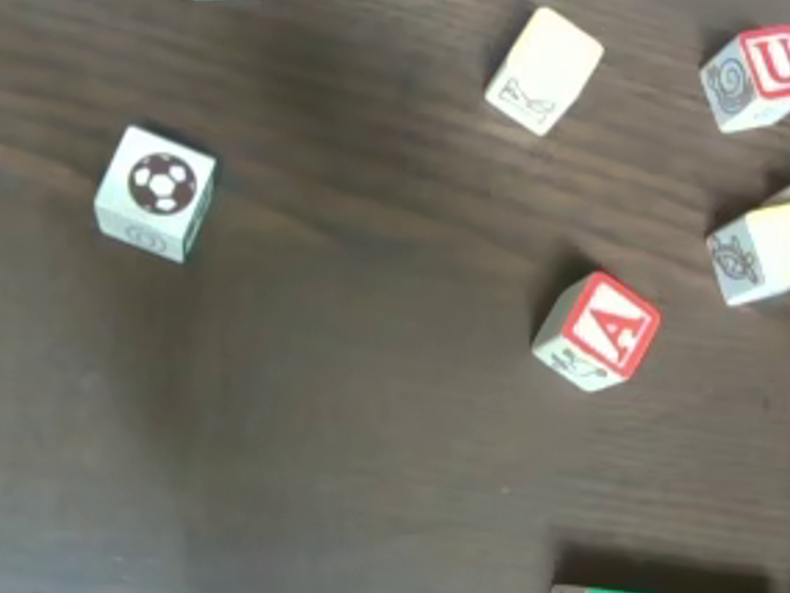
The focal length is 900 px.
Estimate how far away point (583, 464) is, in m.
0.337
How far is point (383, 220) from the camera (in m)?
0.338
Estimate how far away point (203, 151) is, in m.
0.327
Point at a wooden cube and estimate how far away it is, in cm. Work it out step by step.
Location: (763, 78)
Edges: (740, 34), (777, 121)
Apparent size = sqrt((777 - 740)**2 + (121 - 34)**2) = 95 px
True size ~ 3.8 cm
Distance from the camera = focal length * true size / apparent size = 900 * 3.8 / 95 = 36.0 cm
